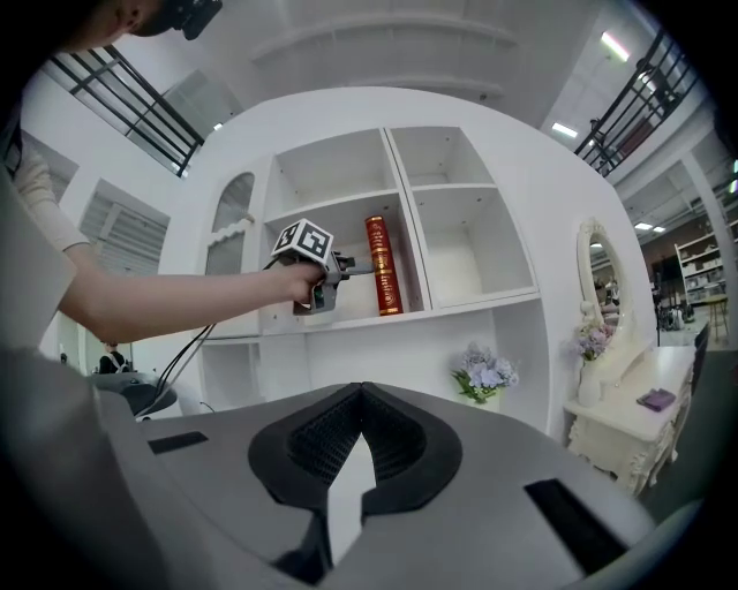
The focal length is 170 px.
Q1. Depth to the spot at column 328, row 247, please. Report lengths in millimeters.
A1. Estimated at 301 millimeters.

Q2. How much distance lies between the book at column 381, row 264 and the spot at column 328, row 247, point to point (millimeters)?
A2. It's about 164 millimeters.

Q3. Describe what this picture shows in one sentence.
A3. A person reaches out with a hand-held gripper carrying a black-and-white marker cube toward a red book standing in a white shelving unit, with flowers and a white dressing table nearby.

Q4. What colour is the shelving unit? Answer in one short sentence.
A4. The shelving unit is white.

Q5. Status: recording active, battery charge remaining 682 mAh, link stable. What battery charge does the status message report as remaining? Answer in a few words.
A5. 682 mAh

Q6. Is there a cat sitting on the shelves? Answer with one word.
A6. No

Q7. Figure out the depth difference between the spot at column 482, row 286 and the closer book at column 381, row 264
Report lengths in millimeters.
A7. It's 139 millimeters deeper.

